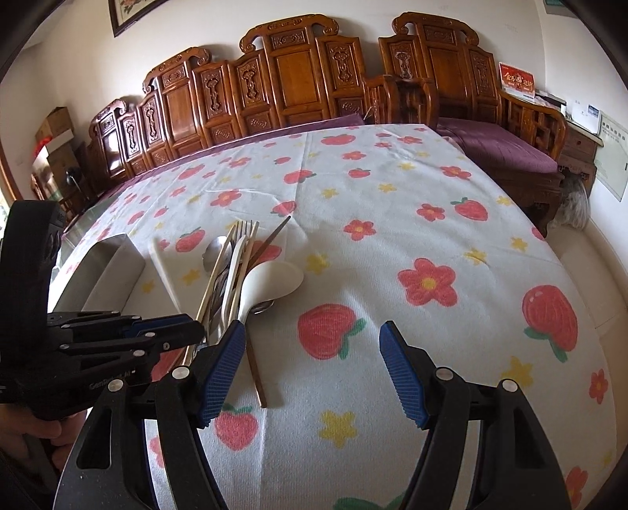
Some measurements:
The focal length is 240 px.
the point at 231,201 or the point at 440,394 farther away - the point at 231,201
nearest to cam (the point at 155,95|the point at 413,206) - the point at 413,206
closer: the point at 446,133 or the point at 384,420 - the point at 384,420
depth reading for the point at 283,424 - 13.8 centimetres
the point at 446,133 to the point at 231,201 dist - 76.5 centimetres
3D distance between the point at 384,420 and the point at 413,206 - 24.1 centimetres
